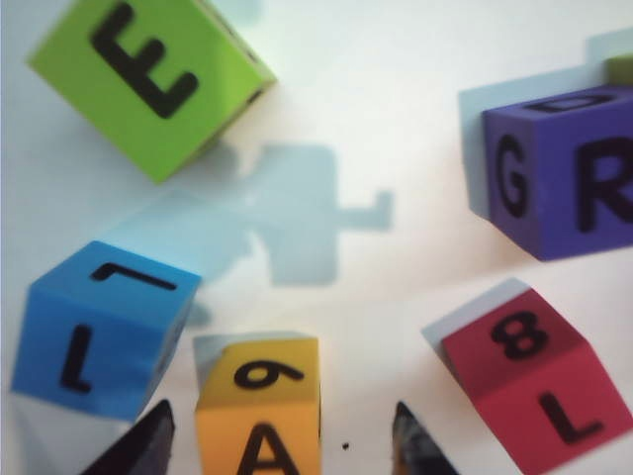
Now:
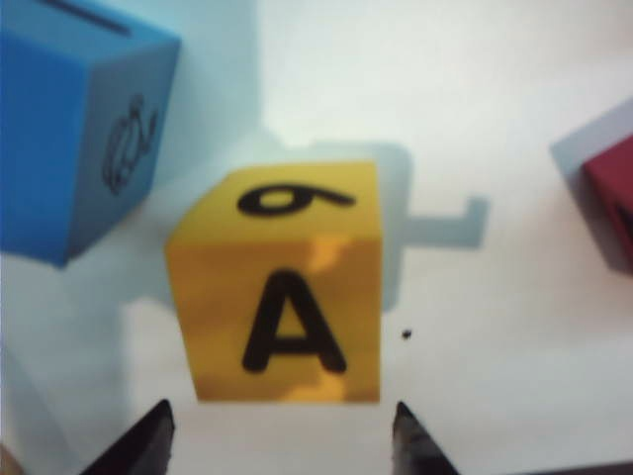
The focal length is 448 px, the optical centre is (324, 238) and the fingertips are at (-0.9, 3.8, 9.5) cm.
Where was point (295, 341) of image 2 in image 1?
[268, 462]
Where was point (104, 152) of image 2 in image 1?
[159, 359]
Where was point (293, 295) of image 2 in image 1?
[267, 436]
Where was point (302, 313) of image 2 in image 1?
[272, 446]
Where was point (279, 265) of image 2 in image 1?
[259, 420]
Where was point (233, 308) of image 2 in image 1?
[232, 446]
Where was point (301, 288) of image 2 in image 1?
[272, 433]
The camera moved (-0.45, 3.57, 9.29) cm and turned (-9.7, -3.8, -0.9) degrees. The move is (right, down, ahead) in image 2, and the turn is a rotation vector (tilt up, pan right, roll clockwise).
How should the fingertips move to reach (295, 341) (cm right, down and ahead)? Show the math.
Match in image 1: (268, 462)
Lens distortion: small, but the point shifts too little to triangulate reliably
Depth ≈ 11.2 cm
Right of the camera = (x - centre x) · depth / focal length = (295 - 324) · 11.2 / 448 = -0.7 cm
Down from the camera = (y - centre y) · depth / focal length = (341 - 238) · 11.2 / 448 = 2.6 cm
From the fingertips = (right, down, depth) - fingertips = (-0.7, 2.6, 11.2) - (-0.9, 3.8, 9.5) = (0.2, -1.2, 1.7) cm
Between the fingers? no
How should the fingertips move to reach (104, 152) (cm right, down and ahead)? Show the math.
Match in image 1: (159, 359)
Lens distortion: small
With the camera's turn undone = (159, 359) rotated by (9.7, 3.8, 0.9) degrees = (195, 277)
Shift in y = 277 - 152 = 125 px
Pixels from centre = 277 - 238 = 39 px
Depth = (focal length · move down - pixels from centre · move ahead) / shift = (448 · 3.57 - 39 · 9.29) / 125 = (1599.36 - 362.31) / 125 = 1237.05 / 125 = 9.9 cm
Right of the camera = (x - centre x) · depth / focal length = (104 - 324) · 9.9 / 448 = -4.9 cm
Down from the camera = (y - centre y) · depth / focal length = (152 - 238) · 9.9 / 448 = -1.9 cm
From the fingertips = (right, down, depth) - fingertips = (-4.9, -1.9, 9.9) - (-0.9, 3.8, 9.5) = (-4.0, -5.7, 0.4) cm
Between the fingers? no
